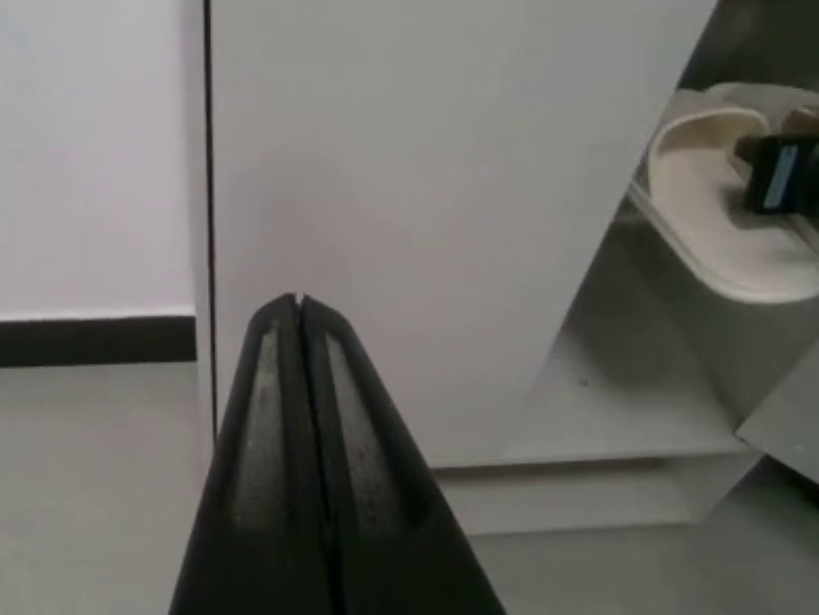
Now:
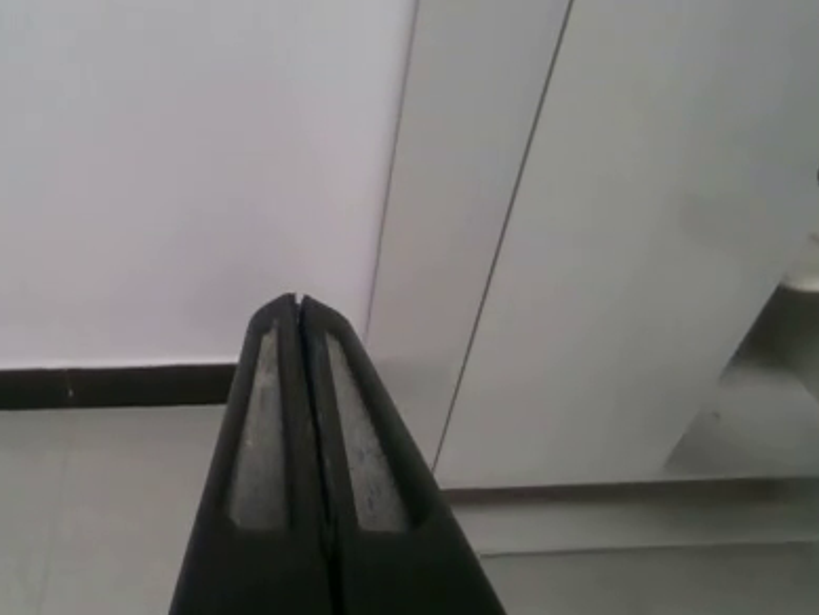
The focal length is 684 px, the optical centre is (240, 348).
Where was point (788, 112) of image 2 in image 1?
out of view
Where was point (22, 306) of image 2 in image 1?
out of view
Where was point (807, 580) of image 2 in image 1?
[688, 573]
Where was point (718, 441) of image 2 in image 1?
[581, 415]
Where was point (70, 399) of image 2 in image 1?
out of view
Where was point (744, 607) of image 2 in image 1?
[609, 607]
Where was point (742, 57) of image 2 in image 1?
out of view
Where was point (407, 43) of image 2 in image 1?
out of view
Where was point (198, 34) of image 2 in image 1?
out of view
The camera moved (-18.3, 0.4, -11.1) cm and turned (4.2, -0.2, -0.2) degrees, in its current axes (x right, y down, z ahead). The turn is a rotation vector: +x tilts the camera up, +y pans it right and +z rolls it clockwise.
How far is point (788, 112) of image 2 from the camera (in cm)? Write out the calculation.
Same point in image 1: out of view, so can't triangulate
Depth ≈ 38.2 cm
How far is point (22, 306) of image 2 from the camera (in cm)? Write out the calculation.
Same point in image 1: out of view, so can't triangulate
Depth ≈ 70.6 cm
